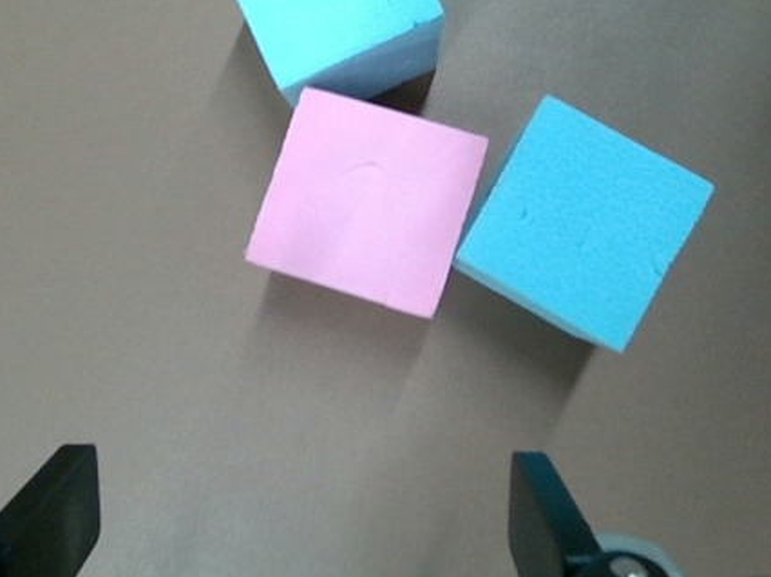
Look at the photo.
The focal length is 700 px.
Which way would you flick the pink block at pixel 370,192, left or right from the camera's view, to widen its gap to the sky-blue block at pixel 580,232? left
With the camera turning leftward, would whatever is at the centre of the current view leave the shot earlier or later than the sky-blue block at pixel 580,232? later
